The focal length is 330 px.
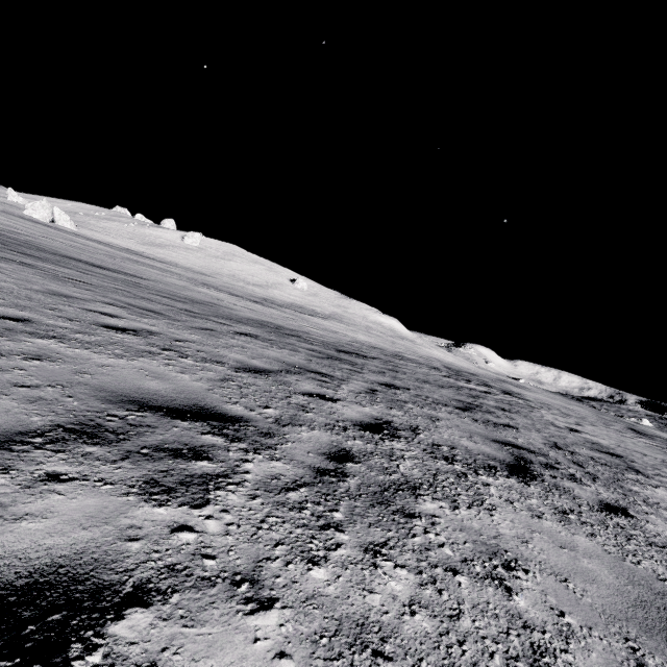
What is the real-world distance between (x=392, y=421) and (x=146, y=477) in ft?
12.3

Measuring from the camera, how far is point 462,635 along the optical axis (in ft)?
5.01

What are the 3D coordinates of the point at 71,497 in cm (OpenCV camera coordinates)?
(-123, 77, 157)

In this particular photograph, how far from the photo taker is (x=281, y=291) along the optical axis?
210ft

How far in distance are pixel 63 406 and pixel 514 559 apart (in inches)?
131

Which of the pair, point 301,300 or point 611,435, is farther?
point 301,300

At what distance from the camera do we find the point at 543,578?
2205 mm

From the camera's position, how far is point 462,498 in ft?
10.1

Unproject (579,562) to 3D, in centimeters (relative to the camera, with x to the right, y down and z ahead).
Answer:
(193, 179, 261)

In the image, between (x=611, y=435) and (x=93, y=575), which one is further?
(x=611, y=435)

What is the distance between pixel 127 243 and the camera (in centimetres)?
5184

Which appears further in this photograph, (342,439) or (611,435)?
(611,435)

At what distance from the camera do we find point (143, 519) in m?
1.58

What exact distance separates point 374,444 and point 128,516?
2644 millimetres

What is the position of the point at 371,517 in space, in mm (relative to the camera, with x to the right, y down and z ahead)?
(257, 1241, 2250)

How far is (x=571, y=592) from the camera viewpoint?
7.09 ft

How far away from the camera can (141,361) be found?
12.9 ft

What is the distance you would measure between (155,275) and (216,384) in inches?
832

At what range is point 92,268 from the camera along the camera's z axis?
1363 centimetres

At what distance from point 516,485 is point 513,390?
30.3 meters

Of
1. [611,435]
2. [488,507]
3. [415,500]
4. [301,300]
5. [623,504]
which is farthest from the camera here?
[301,300]

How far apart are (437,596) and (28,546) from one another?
6.02ft

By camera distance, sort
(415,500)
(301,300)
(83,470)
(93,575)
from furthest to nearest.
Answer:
(301,300), (415,500), (83,470), (93,575)
